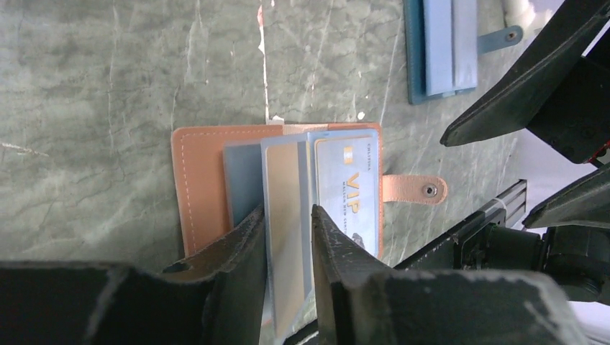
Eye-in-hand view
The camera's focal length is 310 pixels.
- Estimate the distance between the camera and pixel (212, 152). Report lengths in metres. A rough figure will do. Answer in JSON.
- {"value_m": 0.14}
- What's the camera's distance to pixel (185, 98)? Report lengths in metres. A rough figure will do. Answer in JSON.
- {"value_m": 0.13}
- How far from the camera would you say pixel (418, 45) is? Report lengths in metres. A rough figure will do. Answer in JSON.
- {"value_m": 0.26}
- Between pixel (284, 122) and pixel (174, 43), which is nearer the lens? Answer in JSON.
- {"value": "pixel (174, 43)"}
- How far is pixel (323, 184) from me, looking through this camera? Report lengths in metres. A rough figure will do. Answer in JSON.
- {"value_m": 0.18}
- how far apart pixel (323, 184) and pixel (185, 98)
Report lengths in metres. A rough figure will do. Answer in JSON.
- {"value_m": 0.09}
- Checking: how far is pixel (26, 306) from my camera right now? Report lengths in metres. A rough figure will do. Answer in JSON.
- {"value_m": 0.03}
- what is distance between pixel (174, 43) and pixel (26, 306)
Report lengths in metres. A rough figure will do. Answer in JSON.
- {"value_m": 0.12}
